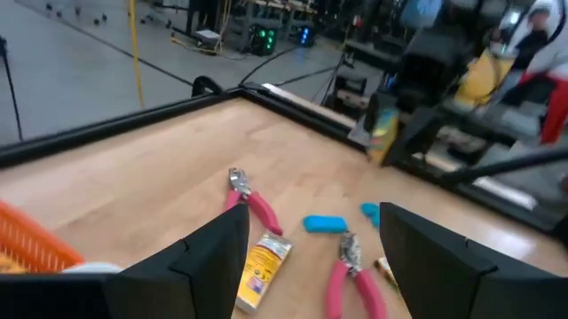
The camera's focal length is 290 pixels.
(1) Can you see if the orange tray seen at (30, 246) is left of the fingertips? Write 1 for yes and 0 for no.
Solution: 1
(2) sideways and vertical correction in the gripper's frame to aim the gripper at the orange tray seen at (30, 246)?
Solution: 0.201 m to the left, then 0.076 m down
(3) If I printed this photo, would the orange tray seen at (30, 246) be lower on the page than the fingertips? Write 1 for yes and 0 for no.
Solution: 1
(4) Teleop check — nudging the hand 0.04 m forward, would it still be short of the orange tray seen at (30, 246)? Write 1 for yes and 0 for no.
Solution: 1
